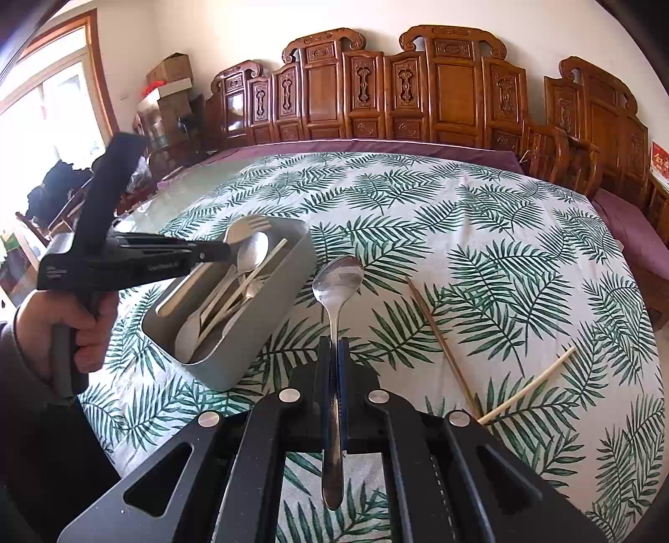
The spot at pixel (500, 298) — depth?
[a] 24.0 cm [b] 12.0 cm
a
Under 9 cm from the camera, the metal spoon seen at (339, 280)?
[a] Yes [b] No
b
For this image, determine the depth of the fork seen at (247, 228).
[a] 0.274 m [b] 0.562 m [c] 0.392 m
a
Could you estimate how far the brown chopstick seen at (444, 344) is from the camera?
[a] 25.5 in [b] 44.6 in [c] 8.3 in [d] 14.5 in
c
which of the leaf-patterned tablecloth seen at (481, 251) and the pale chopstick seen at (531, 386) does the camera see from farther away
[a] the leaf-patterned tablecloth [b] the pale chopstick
a
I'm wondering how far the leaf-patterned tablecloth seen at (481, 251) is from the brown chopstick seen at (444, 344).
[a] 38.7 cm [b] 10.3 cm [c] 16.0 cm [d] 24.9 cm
c
